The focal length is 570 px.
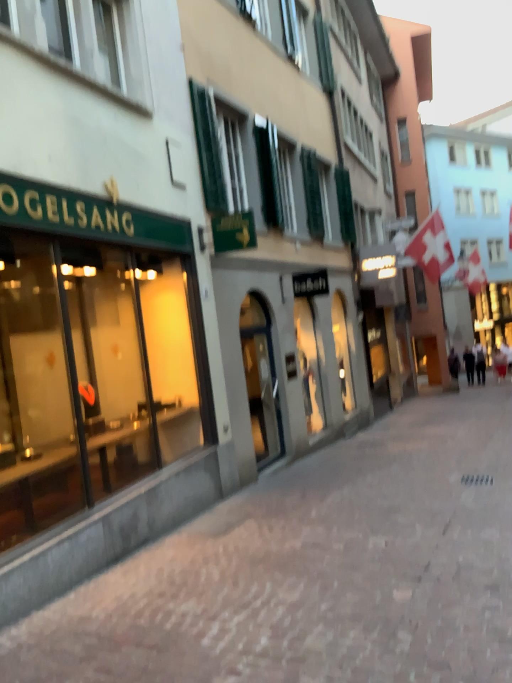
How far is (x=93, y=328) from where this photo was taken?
16.3 ft

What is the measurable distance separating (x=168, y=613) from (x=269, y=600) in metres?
0.64

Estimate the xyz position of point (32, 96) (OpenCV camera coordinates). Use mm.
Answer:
(-1665, -1778, 4262)

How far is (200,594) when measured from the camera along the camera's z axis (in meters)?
3.83

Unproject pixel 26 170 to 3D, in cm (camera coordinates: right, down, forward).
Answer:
(-168, -120, 421)

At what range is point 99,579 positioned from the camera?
4.34 m

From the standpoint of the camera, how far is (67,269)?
15.4 feet

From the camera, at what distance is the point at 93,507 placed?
4738 mm

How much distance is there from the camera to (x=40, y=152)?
14.0 ft

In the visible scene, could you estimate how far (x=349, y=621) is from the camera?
3.23 metres

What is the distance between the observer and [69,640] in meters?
3.35

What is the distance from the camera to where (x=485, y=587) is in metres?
3.56

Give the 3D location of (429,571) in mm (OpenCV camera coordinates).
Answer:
(1189, 1612, 3883)

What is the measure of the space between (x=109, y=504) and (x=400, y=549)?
93.1 inches
